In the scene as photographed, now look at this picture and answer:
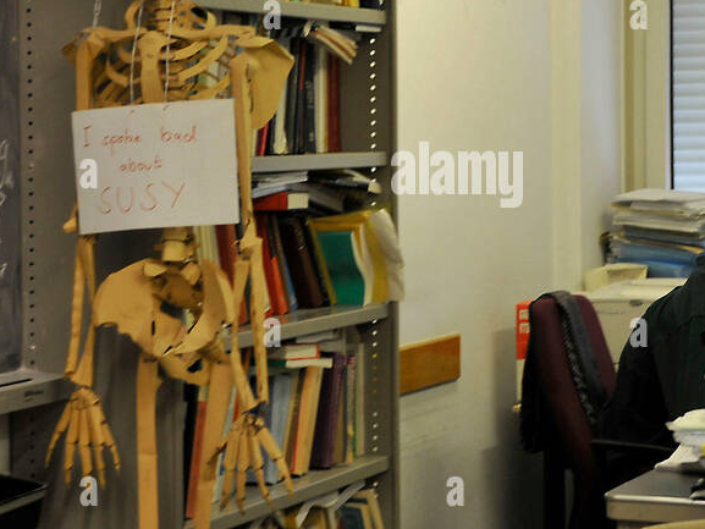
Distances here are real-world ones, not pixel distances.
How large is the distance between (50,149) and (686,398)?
197 centimetres

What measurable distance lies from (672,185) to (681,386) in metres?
1.90

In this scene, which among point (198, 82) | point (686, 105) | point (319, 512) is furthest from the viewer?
point (686, 105)

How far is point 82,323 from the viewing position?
8.65 feet

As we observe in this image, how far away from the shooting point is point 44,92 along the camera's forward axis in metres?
2.75

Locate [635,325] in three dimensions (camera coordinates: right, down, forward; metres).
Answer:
(0.82, 0.18, 4.10)

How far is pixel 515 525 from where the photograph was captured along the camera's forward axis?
4.88 m

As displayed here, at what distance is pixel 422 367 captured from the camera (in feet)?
14.0

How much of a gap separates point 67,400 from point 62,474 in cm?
14

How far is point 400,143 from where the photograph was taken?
4.10 m

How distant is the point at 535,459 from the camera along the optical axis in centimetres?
505

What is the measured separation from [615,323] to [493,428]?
0.56 m

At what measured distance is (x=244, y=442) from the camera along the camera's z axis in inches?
105

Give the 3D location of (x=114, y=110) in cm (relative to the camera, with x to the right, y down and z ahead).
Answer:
(-41, -27, 253)

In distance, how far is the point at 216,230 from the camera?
2.76 metres

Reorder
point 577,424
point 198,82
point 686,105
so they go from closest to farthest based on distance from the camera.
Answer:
1. point 198,82
2. point 577,424
3. point 686,105

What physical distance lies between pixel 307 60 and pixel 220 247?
586 mm

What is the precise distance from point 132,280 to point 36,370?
345 mm

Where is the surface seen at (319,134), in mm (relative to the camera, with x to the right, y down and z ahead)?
(-73, -289, 3196)

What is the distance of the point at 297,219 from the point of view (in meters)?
3.17

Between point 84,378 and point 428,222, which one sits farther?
point 428,222
